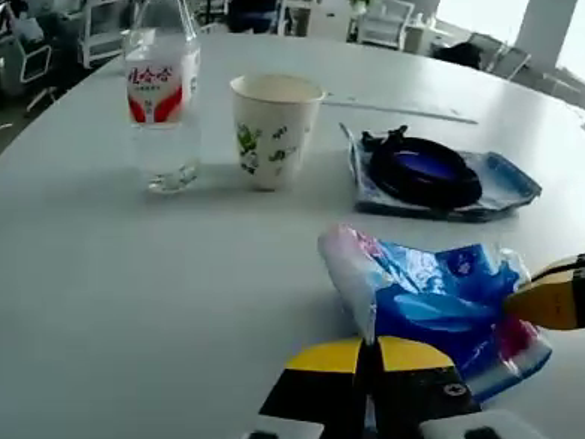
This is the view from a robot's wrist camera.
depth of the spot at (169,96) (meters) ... 0.194
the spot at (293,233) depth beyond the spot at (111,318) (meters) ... 0.066
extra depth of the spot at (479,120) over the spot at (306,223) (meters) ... 0.244
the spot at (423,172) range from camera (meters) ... 0.261
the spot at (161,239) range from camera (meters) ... 0.211
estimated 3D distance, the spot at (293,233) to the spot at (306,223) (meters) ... 0.015
